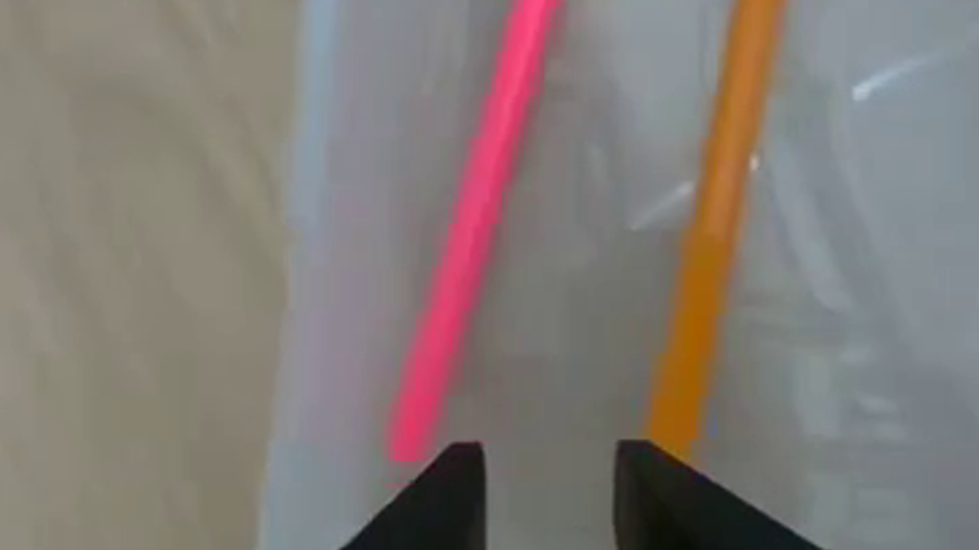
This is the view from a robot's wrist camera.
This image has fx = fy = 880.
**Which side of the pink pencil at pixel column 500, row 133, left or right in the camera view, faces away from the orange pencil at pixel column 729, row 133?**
Left.

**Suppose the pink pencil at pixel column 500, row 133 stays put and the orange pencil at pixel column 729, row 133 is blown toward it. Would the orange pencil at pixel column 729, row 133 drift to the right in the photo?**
No.

